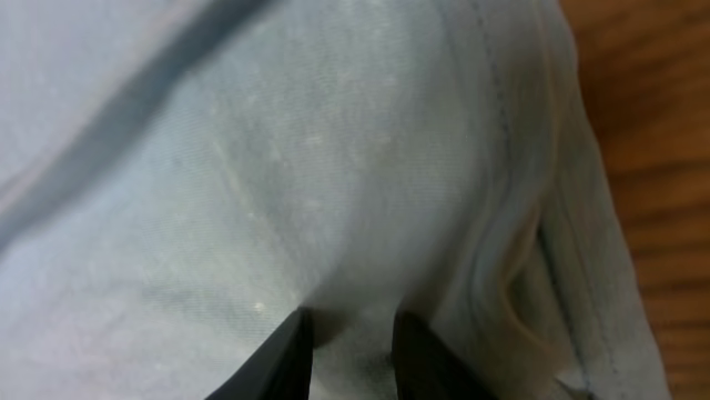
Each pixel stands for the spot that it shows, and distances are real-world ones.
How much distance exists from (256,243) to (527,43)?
0.086 m

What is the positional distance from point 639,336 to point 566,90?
0.198 feet

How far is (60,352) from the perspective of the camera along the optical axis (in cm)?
14.4

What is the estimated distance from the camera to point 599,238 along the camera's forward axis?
0.268ft

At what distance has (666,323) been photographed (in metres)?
0.081

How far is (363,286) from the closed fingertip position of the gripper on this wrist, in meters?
0.012

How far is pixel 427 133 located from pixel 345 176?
2.3 centimetres

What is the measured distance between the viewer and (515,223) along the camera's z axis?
3.32 inches

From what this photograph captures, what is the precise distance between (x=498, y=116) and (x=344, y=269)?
55mm

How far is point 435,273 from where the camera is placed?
0.305ft

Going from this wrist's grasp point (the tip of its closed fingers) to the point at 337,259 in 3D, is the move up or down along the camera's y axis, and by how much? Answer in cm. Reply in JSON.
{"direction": "up", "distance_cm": 1.8}

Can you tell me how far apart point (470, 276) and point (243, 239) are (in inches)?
2.56

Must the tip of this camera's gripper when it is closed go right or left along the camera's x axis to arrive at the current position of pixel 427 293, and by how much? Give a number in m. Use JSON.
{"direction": "right", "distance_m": 0.020}

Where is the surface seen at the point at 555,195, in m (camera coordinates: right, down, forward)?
(0.046, -0.001, 0.082)

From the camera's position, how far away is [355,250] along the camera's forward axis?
9.7 cm

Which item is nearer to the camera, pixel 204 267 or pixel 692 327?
pixel 692 327

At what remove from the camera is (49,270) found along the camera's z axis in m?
0.136

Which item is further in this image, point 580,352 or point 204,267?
point 204,267

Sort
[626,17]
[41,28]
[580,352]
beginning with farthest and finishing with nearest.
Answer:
[41,28] > [580,352] > [626,17]

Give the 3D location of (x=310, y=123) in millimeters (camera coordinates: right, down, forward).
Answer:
(-11, -20, 95)

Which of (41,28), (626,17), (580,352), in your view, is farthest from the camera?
(41,28)

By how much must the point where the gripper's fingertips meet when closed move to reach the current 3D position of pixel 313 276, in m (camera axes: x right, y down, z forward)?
(-0.011, -0.013, 0.008)

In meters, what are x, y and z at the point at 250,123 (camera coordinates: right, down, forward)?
(-0.028, -0.021, 0.099)

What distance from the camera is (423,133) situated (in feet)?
0.286

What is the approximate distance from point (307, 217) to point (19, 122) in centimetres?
11.0

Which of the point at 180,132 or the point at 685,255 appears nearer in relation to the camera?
the point at 685,255

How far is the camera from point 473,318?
90 millimetres
